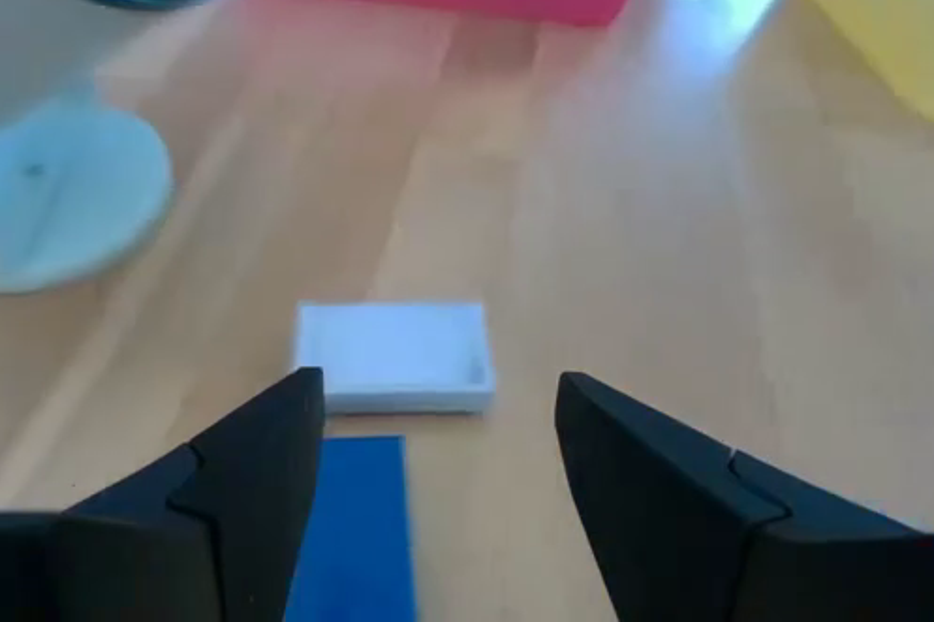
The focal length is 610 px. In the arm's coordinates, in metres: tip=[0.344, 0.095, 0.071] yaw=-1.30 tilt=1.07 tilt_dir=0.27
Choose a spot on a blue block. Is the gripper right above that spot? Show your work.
Blue block: at (352, 581)
Going straight down, the gripper lands at: (422, 547)
Error right in the image ≈ -0.018 m
Error up in the image ≈ -0.014 m
Image right, in the arm's axes = (cos(yaw), sin(yaw)) = (cos(-1.30), sin(-1.30)) = (0.267, -0.964)
Image up, in the arm's axes = (-sin(yaw), cos(yaw)) = (0.964, 0.267)
Move = error right × image right + error up × image up = -0.018 × (0.267, -0.964) + (-0.014) × (0.964, 0.267) = (-0.018, 0.014) m
Goal = tip + move = (0.344, 0.095) + (-0.018, 0.014) = (0.326, 0.109) m
Distance to move = √((-0.018)² + 0.014²) = 0.023 m
Lined up (within 0.02 m)? 0.023 ≥ 0.02, so no
